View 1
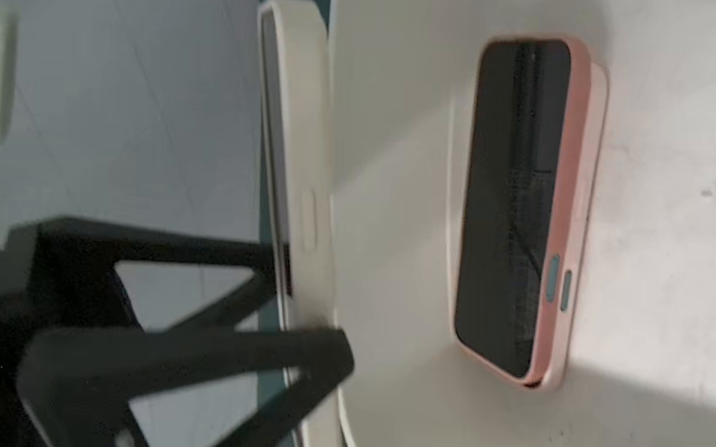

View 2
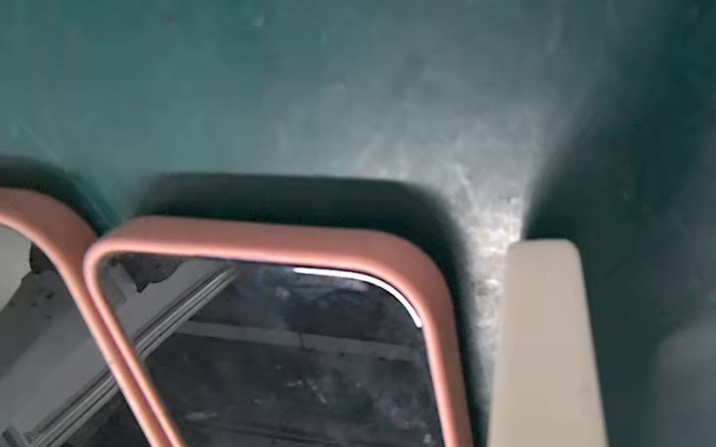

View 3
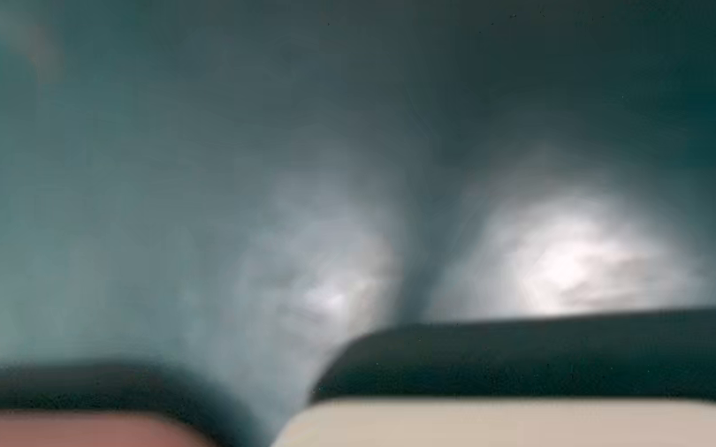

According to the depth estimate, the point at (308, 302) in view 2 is 11.8 centimeters from the camera.
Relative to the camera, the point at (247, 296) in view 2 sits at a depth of 12.3 centimeters.
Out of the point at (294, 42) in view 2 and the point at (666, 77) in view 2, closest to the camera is the point at (666, 77) in view 2.
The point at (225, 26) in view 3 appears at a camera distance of 6.8 centimeters.
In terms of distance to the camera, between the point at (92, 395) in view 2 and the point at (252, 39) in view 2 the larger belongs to the point at (92, 395) in view 2.
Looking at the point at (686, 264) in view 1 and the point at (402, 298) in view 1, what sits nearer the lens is the point at (686, 264) in view 1.
